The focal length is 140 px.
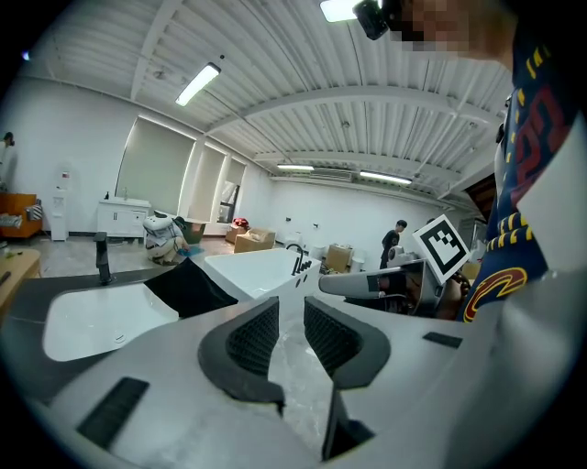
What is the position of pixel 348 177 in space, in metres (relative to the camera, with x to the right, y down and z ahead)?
(1.670, -1.577, 3.696)

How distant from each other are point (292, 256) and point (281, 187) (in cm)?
405.6

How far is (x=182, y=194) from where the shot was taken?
117.28 inches

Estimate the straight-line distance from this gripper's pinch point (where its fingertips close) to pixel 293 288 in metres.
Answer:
1.395

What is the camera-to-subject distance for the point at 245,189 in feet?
15.621

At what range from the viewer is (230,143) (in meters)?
3.384

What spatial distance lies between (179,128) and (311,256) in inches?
200.86

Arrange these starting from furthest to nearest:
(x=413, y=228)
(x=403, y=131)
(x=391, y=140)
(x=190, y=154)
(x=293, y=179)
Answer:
1. (x=293, y=179)
2. (x=413, y=228)
3. (x=190, y=154)
4. (x=391, y=140)
5. (x=403, y=131)

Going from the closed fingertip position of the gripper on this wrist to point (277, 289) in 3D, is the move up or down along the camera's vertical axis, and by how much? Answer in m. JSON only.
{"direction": "down", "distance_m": 0.424}

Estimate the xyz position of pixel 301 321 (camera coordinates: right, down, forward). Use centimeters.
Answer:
(12.8, 109.2, 147.6)

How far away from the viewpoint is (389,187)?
382.1 centimetres

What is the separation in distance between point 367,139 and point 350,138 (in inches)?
13.07

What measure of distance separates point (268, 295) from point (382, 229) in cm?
421.4

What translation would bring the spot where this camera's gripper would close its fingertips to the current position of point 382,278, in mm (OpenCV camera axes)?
(96, 1, 26)

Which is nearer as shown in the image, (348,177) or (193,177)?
(193,177)

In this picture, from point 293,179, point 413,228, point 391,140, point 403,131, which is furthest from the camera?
point 293,179

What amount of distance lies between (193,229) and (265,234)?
70.75 inches

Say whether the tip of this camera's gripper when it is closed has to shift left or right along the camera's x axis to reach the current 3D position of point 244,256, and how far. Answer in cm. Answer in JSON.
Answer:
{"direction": "left", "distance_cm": 58.4}

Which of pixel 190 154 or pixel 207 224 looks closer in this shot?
pixel 190 154

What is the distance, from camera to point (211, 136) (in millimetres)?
2895

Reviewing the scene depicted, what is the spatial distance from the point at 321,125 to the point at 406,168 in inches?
78.87

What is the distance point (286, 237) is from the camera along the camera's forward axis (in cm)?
500.3

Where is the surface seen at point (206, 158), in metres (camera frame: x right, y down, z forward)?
(-2.367, -2.077, 3.283)

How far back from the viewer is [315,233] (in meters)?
4.891

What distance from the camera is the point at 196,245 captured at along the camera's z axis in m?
3.054

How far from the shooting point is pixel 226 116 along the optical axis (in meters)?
2.310
